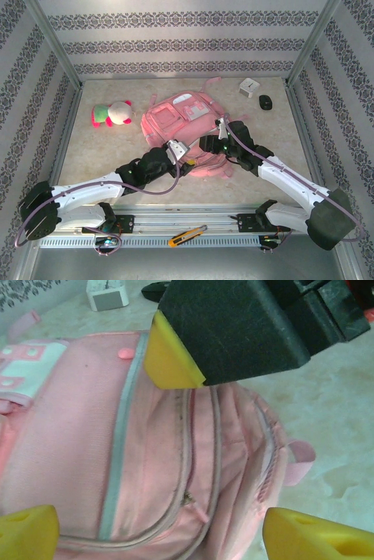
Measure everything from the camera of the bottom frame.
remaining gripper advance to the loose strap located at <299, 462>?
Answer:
Looks like 6.8 inches.
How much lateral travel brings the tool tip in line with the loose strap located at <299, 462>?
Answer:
Probably 6.1 inches right.
